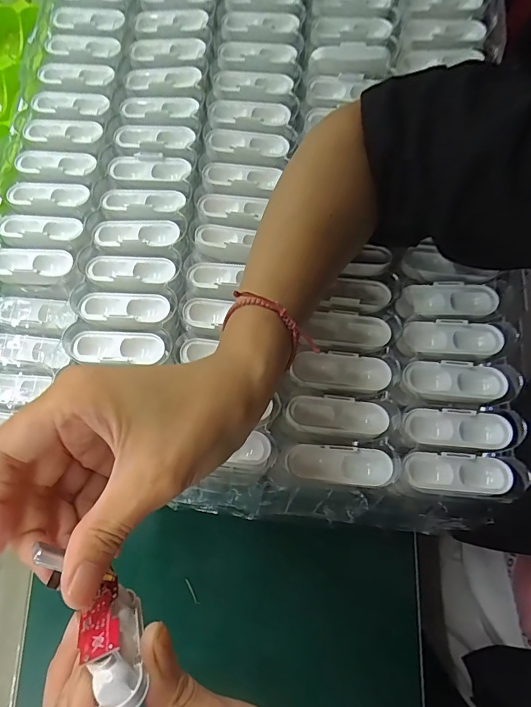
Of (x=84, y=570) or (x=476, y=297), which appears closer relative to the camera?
(x=84, y=570)

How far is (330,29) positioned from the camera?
1.446 ft

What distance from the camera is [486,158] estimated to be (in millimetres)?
265

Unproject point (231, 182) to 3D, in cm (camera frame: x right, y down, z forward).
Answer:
(-3.5, -12.2, 36.0)

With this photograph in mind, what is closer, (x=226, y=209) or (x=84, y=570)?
(x=84, y=570)

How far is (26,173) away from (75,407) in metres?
0.276

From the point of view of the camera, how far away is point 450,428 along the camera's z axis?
0.976 ft

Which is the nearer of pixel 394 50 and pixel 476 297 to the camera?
pixel 476 297

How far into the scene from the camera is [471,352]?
324 millimetres

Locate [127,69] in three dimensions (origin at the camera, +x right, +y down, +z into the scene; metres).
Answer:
(-0.130, -0.235, 0.407)

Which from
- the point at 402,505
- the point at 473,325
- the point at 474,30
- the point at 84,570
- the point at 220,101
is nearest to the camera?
the point at 84,570

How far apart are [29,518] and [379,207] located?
0.852ft

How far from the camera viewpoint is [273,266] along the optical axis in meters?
0.240

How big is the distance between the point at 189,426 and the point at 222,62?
1.213ft

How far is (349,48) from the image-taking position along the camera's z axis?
1.401 feet

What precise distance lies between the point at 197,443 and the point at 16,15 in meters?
0.556

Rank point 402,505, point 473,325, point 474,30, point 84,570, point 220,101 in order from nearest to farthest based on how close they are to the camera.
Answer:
point 84,570 < point 402,505 < point 473,325 < point 220,101 < point 474,30

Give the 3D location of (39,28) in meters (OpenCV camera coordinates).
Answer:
(-0.203, -0.268, 0.396)

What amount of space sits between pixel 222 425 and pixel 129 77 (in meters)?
0.358

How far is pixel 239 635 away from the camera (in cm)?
28.4

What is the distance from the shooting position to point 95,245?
0.322m

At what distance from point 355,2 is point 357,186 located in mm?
264

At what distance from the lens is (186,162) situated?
0.363 metres
